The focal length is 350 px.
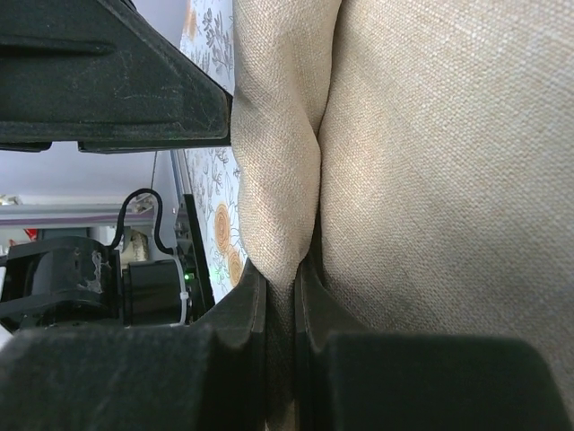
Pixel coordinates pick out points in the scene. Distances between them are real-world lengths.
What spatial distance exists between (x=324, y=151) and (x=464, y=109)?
0.061 metres

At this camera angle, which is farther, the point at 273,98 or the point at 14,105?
the point at 273,98

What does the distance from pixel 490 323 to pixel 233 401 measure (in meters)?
0.067

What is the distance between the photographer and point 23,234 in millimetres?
615

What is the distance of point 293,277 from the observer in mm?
120

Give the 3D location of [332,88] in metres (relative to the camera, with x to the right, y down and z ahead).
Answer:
(0.018, -0.051, 0.138)

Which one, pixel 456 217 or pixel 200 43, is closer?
pixel 456 217

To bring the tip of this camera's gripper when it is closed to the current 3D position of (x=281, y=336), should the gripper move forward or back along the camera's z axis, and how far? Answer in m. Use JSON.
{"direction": "back", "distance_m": 0.038}

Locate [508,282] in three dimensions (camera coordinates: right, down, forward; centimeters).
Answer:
(5.2, 1.5, 8.2)

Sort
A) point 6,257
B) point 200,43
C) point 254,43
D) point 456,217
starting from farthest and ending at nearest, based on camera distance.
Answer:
point 200,43 > point 6,257 > point 254,43 > point 456,217

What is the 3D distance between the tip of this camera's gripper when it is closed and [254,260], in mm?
30

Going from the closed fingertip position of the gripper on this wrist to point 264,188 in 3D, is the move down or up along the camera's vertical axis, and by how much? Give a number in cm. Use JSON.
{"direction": "up", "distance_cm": 3.0}

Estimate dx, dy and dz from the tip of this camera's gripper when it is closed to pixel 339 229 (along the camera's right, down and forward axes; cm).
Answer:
(2.1, -1.5, -1.3)

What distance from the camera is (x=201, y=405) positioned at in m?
0.033

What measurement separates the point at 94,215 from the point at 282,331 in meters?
0.618

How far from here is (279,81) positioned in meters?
0.120

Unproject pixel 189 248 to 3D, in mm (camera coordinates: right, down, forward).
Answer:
(-98, 29, 354)

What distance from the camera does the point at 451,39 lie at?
0.093 m

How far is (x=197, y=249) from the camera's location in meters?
0.339

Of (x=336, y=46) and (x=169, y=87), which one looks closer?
(x=169, y=87)

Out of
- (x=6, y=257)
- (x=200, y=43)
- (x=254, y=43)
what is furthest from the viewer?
(x=200, y=43)

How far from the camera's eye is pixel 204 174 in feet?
1.051

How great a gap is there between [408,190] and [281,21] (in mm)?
68

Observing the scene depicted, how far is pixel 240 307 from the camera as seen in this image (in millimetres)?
90

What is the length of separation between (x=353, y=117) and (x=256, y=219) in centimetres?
5.2

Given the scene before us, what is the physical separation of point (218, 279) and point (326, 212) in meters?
0.170

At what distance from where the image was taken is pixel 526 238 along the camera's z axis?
0.078 m
